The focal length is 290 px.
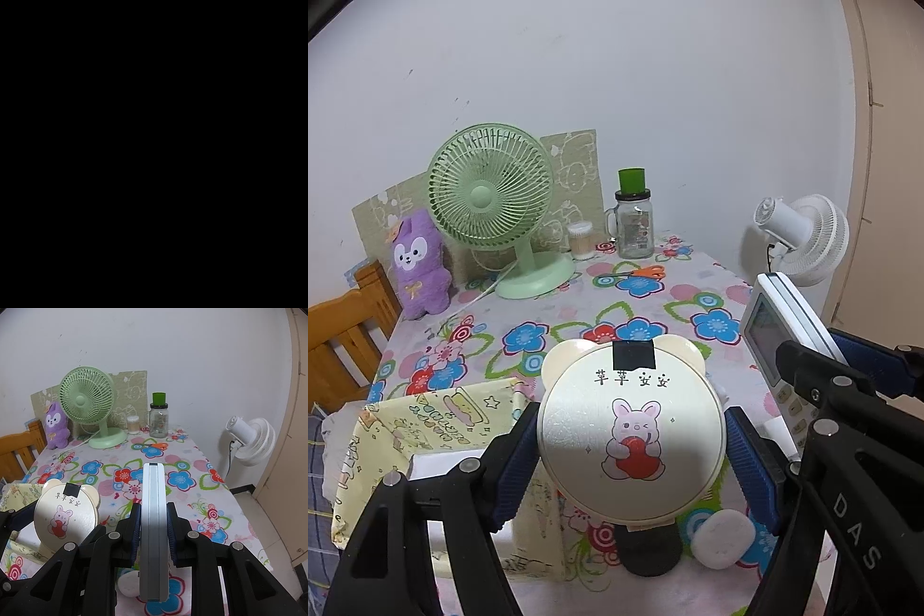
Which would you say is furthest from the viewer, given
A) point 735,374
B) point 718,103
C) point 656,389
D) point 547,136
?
point 718,103

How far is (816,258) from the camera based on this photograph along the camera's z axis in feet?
2.061

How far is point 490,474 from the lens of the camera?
0.068 metres

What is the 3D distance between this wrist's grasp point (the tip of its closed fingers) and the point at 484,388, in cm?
15.5

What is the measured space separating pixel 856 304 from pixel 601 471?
141.0 cm

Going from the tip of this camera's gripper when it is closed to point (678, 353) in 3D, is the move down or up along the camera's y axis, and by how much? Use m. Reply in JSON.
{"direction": "up", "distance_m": 0.026}

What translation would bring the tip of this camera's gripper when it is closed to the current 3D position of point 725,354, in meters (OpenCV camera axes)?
(0.134, 0.014, 0.226)

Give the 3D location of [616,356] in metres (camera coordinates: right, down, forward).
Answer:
(0.000, 0.019, 0.116)

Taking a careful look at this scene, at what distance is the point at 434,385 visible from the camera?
363 mm

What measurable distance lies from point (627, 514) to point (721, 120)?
2.759 ft

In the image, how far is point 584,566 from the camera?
16.8 cm

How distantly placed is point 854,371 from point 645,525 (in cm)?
9.1

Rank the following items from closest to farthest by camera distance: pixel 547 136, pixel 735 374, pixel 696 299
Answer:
pixel 735 374
pixel 696 299
pixel 547 136

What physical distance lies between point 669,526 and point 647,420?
0.541ft

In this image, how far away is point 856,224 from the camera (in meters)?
0.877

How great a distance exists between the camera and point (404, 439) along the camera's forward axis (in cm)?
23.4

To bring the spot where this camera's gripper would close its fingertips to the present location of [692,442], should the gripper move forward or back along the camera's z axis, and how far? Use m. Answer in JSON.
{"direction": "back", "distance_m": 0.029}

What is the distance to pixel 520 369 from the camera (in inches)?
14.69

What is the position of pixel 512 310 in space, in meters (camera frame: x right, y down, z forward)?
(-0.186, 0.001, 0.502)

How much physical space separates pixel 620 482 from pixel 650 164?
0.700m

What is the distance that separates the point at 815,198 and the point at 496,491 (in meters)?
0.930

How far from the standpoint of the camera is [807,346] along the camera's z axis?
0.108 metres

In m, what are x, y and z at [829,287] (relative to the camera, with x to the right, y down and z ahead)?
(1.012, -0.121, 1.120)

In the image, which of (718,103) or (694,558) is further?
(718,103)

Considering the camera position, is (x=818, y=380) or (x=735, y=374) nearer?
(x=818, y=380)

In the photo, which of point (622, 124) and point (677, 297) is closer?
point (677, 297)

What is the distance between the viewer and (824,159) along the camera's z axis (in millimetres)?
776
